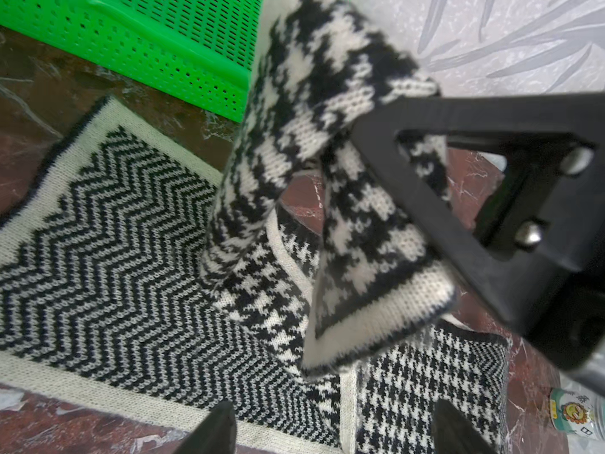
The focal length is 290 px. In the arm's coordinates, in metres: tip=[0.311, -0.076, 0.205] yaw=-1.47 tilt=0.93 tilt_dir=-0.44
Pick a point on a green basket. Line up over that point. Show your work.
Green basket: pixel (181, 45)
Going straight down, the gripper lands at: (207, 372)
Offset right in the picture ≈ -0.060 m
Offset up in the picture ≈ 0.198 m
Picture right, in the arm's axes = (cos(yaw), sin(yaw)) = (cos(-1.47), sin(-1.47)) = (0.101, -0.995)
Picture up, in the arm's axes = (-sin(yaw), cos(yaw)) = (0.995, 0.101)
Move = offset right × picture right + offset up × picture up = -0.060 × (0.101, -0.995) + 0.198 × (0.995, 0.101) = (0.191, 0.080) m
Target = tip + move = (0.311, -0.076) + (0.191, 0.080) = (0.502, 0.004) m
Distance to move = √(0.191² + 0.080²) = 0.207 m
Lined up before moving (within 0.02 m)? 0.207 ≥ 0.02, so no
